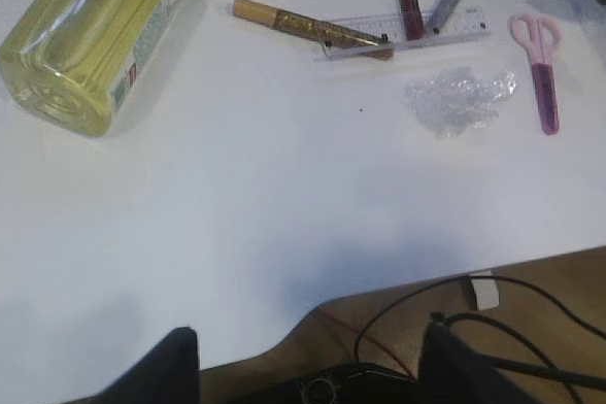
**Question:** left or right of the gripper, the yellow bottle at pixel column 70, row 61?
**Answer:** From what I can see, left.

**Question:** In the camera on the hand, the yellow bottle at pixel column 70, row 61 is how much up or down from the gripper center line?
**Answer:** Offset is 2.3 inches up.

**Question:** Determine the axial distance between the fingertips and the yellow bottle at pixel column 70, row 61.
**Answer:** Around 7.3 inches forward.

